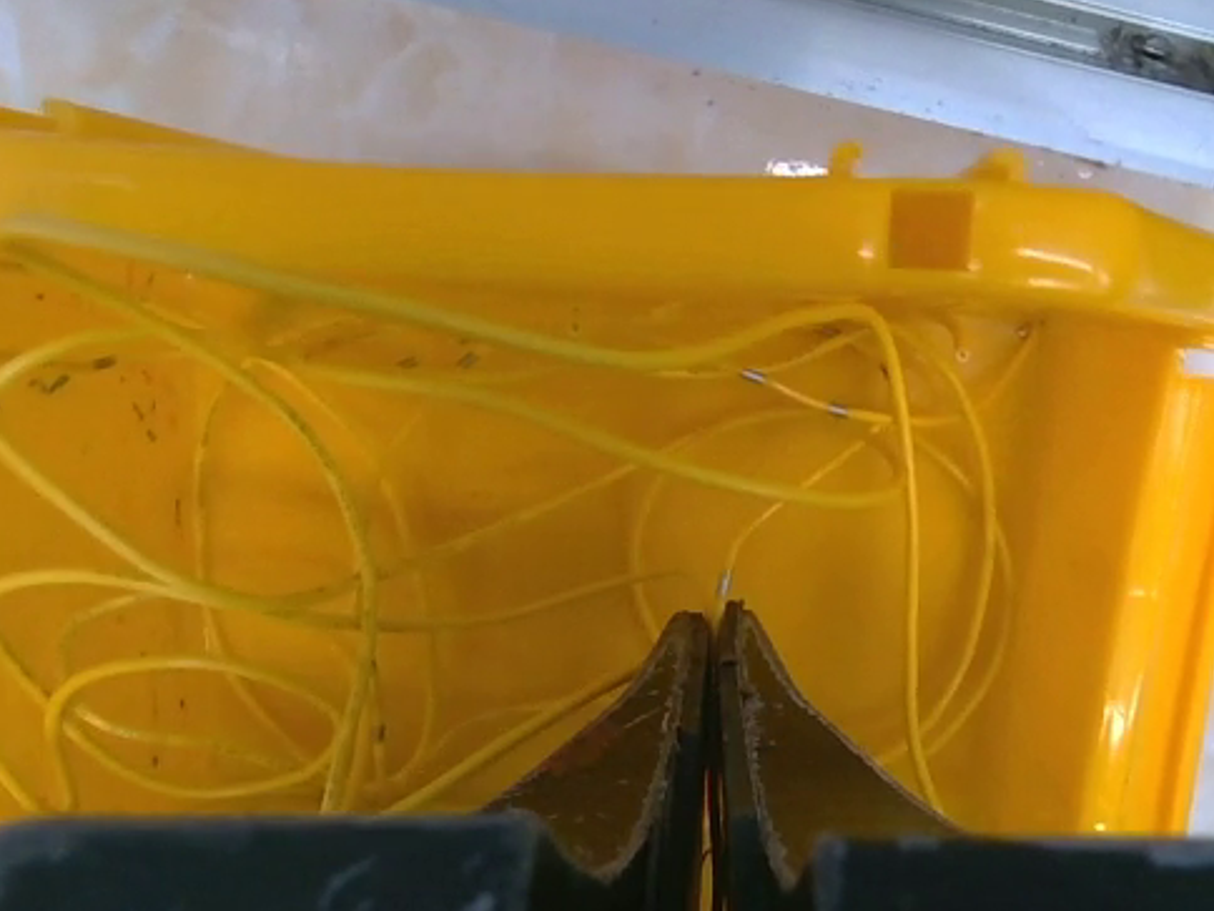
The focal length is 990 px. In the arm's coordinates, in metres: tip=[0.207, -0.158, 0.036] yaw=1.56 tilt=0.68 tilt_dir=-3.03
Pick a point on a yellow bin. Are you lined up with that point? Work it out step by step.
Yellow bin: at (344, 465)
Going straight down, the gripper lands at: (731, 591)
Offset right in the picture ≈ -0.065 m
Offset up in the picture ≈ 0.021 m
Picture right, in the arm's axes = (cos(yaw), sin(yaw)) = (cos(1.56), sin(1.56)) = (0.011, 1.000)
Picture up, in the arm's axes = (-sin(yaw), cos(yaw)) = (-1.000, 0.011)
Move = offset right × picture right + offset up × picture up = -0.065 × (0.011, 1.000) + 0.021 × (-1.000, 0.011) = (-0.022, -0.065) m
Goal = tip + move = (0.207, -0.158) + (-0.022, -0.065) = (0.185, -0.223) m
Length of the move = √((-0.022)² + (-0.065)²) = 0.069 m
Lined up (within 0.02 m)? 0.069 ≥ 0.02, so no
